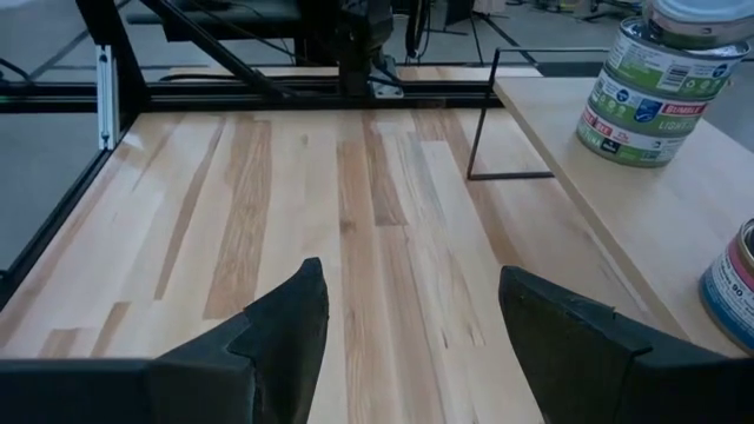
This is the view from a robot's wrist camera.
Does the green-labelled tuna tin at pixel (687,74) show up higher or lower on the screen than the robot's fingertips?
The green-labelled tuna tin at pixel (687,74) is higher in the photo.
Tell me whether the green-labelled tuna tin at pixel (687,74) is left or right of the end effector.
I'd say right.
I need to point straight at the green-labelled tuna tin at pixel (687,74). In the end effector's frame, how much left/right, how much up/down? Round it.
It's 20 cm right and 6 cm up in the gripper's frame.
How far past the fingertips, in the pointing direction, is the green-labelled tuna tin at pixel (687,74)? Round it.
The green-labelled tuna tin at pixel (687,74): 19 cm.
